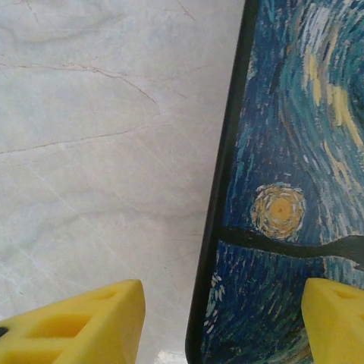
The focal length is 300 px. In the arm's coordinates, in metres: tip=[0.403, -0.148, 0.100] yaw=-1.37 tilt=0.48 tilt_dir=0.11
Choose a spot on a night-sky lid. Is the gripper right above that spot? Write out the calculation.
Night-sky lid: at (347, 151)
Going straight down, the gripper lands at: (224, 295)
Offset right in the image: about 0.037 m
Offset up in the image: about 0.043 m
Image right, in the arm's axes = (cos(yaw), sin(yaw)) = (cos(-1.37), sin(-1.37)) = (0.199, -0.980)
Image up, in the arm's axes = (-sin(yaw), cos(yaw)) = (0.980, 0.199)
Move = offset right * image right + offset up * image up = 0.037 * (0.199, -0.980) + 0.043 * (0.980, 0.199) = (0.050, -0.028) m
New position = tip + move = (0.403, -0.148) + (0.050, -0.028) = (0.453, -0.176) m
Distance to move = sqrt(0.050^2 + (-0.028)^2) = 0.057 m
Lined up (within 0.02 m)? 0.057 >= 0.02, so no
